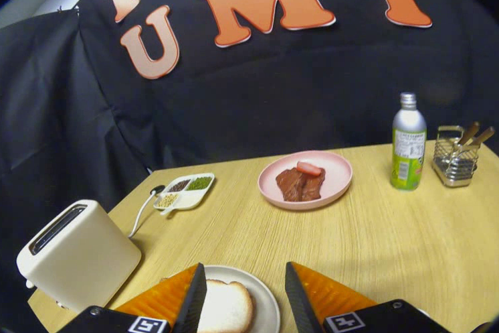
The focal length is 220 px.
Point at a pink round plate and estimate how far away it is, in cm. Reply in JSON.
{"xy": [338, 179], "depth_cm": 42.5}
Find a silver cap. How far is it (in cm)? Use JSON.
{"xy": [408, 99], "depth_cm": 24.8}
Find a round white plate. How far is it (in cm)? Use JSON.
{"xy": [267, 323], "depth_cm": 20.0}
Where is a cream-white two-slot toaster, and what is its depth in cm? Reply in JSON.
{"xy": [77, 256], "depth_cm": 24.5}
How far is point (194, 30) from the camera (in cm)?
54.4
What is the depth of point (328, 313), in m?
0.08
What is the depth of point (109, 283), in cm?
28.4
